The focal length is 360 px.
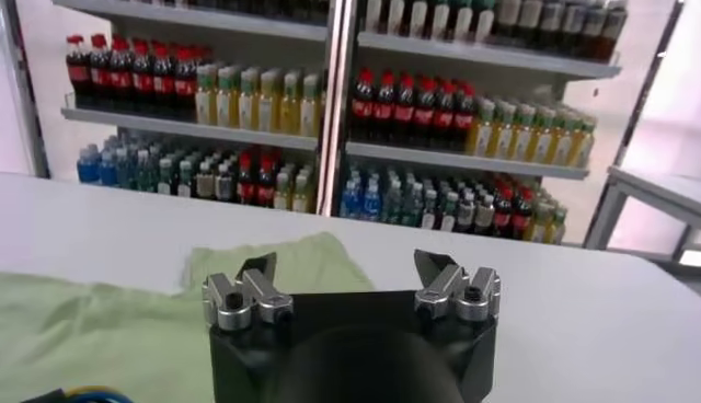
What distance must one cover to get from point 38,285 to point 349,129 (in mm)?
1009

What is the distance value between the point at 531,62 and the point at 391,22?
46.8 centimetres

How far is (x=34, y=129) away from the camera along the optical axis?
1.14m

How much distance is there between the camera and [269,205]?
4.341 feet

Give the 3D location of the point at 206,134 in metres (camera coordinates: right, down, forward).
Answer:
(-0.508, -0.237, 1.228)

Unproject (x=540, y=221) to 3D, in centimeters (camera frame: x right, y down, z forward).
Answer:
(66.4, 6.6, 127.4)

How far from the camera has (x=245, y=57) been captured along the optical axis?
1413 millimetres

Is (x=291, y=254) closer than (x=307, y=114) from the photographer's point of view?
Yes

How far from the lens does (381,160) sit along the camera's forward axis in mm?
1474

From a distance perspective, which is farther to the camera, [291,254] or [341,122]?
[341,122]

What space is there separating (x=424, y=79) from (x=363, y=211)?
1.693 feet

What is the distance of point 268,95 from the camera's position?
1212 millimetres

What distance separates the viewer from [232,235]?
1.327ft

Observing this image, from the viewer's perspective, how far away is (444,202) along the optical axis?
1.29 meters

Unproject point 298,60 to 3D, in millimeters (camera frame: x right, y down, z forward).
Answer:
(-221, -563, 1416)

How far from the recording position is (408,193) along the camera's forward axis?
128.6cm

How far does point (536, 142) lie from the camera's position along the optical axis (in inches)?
48.10

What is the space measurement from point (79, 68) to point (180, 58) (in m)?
0.33

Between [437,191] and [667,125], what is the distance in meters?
1.29

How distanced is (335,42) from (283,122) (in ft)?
1.09

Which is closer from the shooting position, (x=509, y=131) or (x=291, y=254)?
(x=291, y=254)
